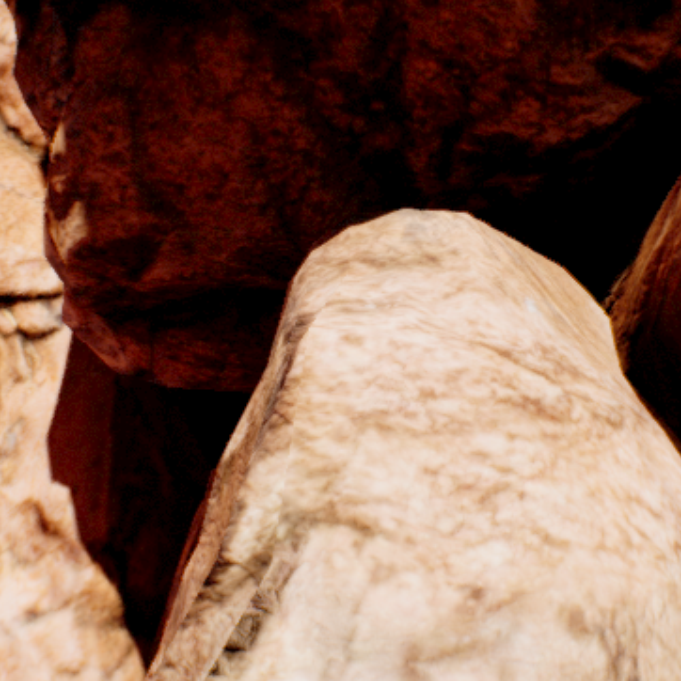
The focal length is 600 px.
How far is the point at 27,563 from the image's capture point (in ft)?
32.6

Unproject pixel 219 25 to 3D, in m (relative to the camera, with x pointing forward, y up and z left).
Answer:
(4.49, 2.45, 0.93)

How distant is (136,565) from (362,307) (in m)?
8.65

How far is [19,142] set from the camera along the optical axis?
50.4 ft

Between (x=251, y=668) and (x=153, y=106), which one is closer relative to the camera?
(x=251, y=668)

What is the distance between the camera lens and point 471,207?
5.54 meters

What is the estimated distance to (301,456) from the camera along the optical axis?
2.38 m

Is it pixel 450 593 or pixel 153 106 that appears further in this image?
pixel 153 106

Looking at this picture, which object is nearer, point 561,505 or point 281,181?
point 561,505

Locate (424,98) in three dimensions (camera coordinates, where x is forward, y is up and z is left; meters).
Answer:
(4.66, 1.97, -0.69)

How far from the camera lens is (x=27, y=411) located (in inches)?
476

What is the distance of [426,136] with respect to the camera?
193 inches

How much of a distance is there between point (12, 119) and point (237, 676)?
17.0 meters

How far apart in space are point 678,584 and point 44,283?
43.4 ft

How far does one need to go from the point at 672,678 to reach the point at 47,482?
1058cm

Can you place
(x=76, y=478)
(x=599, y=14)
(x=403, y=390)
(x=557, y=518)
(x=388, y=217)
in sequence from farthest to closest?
1. (x=76, y=478)
2. (x=599, y=14)
3. (x=388, y=217)
4. (x=403, y=390)
5. (x=557, y=518)

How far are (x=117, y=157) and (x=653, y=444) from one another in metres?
4.45

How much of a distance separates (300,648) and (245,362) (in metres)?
4.89

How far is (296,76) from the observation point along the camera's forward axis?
4717mm

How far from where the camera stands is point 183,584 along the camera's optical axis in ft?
15.7

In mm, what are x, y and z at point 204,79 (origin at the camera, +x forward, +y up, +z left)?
(4672, 2089, 1072)

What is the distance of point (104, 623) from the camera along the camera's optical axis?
973 centimetres

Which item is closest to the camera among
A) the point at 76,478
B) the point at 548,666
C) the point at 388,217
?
the point at 548,666
